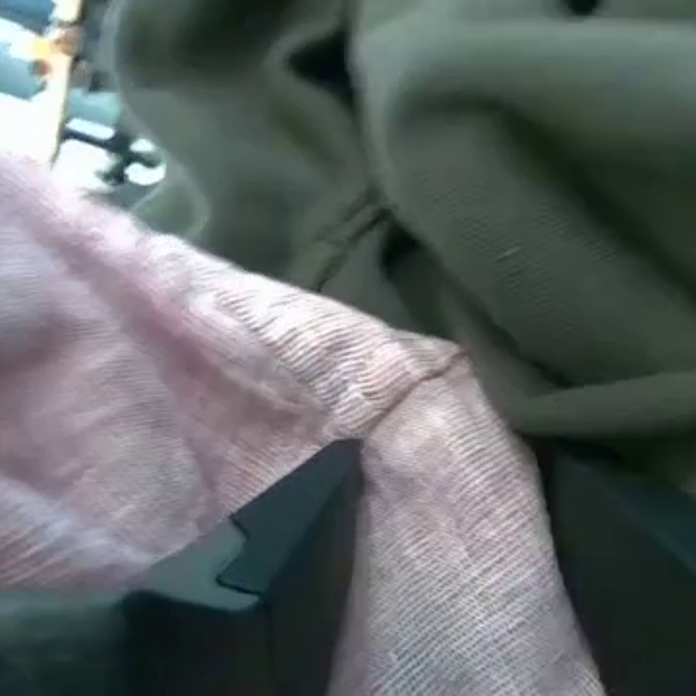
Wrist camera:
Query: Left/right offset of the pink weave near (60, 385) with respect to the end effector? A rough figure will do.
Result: left by 7 centimeters
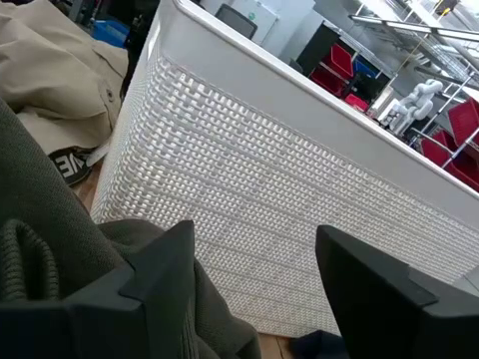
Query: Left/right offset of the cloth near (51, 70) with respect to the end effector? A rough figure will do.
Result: left by 19 centimeters
